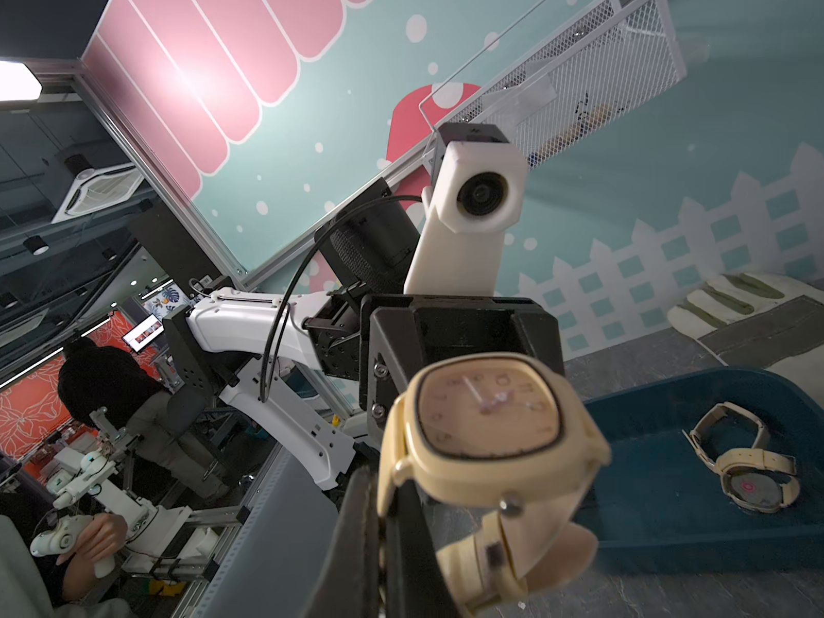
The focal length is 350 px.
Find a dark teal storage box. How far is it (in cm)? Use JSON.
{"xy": [665, 522], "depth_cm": 35.1}
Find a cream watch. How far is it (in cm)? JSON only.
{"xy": [504, 445], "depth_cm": 6.8}
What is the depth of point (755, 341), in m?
0.431
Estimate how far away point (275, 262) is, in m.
0.743
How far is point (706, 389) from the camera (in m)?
0.389
